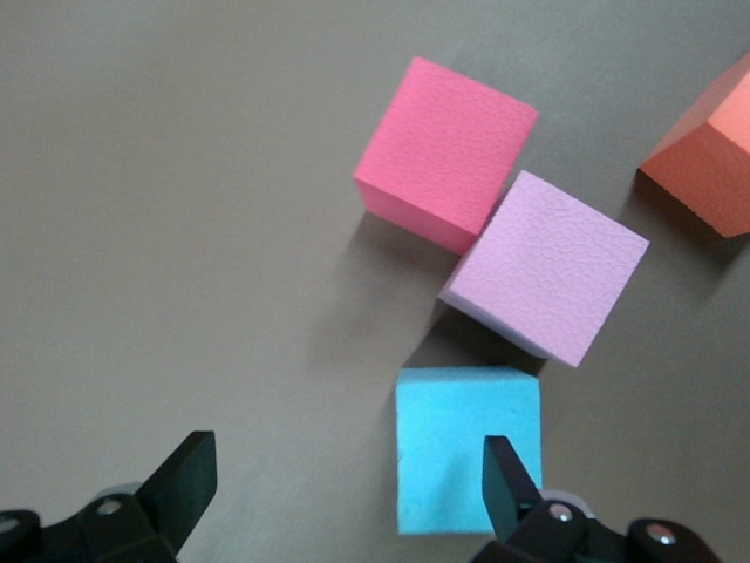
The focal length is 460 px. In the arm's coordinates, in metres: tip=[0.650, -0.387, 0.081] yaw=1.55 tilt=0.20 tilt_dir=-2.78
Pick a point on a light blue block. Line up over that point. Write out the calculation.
Light blue block: pixel (449, 407)
Going straight down, the gripper lands at: (372, 415)
Offset right in the picture ≈ 0.039 m
Offset up in the picture ≈ 0.013 m
Picture right, in the arm's axes = (cos(yaw), sin(yaw)) = (cos(1.55), sin(1.55)) = (0.021, 1.000)
Picture up, in the arm's axes = (-sin(yaw), cos(yaw)) = (-1.000, 0.021)
Move = offset right × picture right + offset up × picture up = 0.039 × (0.021, 1.000) + 0.013 × (-1.000, 0.021) = (-0.012, 0.039) m
Goal = tip + move = (0.650, -0.387) + (-0.012, 0.039) = (0.638, -0.348) m
Length of the move = √((-0.012)² + 0.039²) = 0.041 m
Lined up to begin with (within 0.02 m)? 0.041 ≥ 0.02, so no
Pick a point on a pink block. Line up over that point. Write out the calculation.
Pink block: pixel (434, 169)
Going straight down, the gripper lands at: (372, 415)
Offset right in the picture ≈ 0.036 m
Offset up in the picture ≈ 0.114 m
Picture right, in the arm's axes = (cos(yaw), sin(yaw)) = (cos(1.55), sin(1.55)) = (0.021, 1.000)
Picture up, in the arm's axes = (-sin(yaw), cos(yaw)) = (-1.000, 0.021)
Move = offset right × picture right + offset up × picture up = 0.036 × (0.021, 1.000) + 0.114 × (-1.000, 0.021) = (-0.113, 0.038) m
Goal = tip + move = (0.650, -0.387) + (-0.113, 0.038) = (0.537, -0.349) m
Length of the move = √((-0.113)² + 0.038²) = 0.119 m
Lined up to begin with (within 0.02 m)? 0.119 ≥ 0.02, so no
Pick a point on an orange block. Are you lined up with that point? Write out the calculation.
Orange block: pixel (699, 163)
Going straight down, the gripper lands at: (372, 415)
Offset right in the picture ≈ 0.160 m
Offset up in the picture ≈ 0.119 m
Picture right, in the arm's axes = (cos(yaw), sin(yaw)) = (cos(1.55), sin(1.55)) = (0.021, 1.000)
Picture up, in the arm's axes = (-sin(yaw), cos(yaw)) = (-1.000, 0.021)
Move = offset right × picture right + offset up × picture up = 0.160 × (0.021, 1.000) + 0.119 × (-1.000, 0.021) = (-0.116, 0.162) m
Goal = tip + move = (0.650, -0.387) + (-0.116, 0.162) = (0.534, -0.225) m
Length of the move = √((-0.116)² + 0.162²) = 0.199 m
Lined up (within 0.02 m)? 0.199 ≥ 0.02, so no
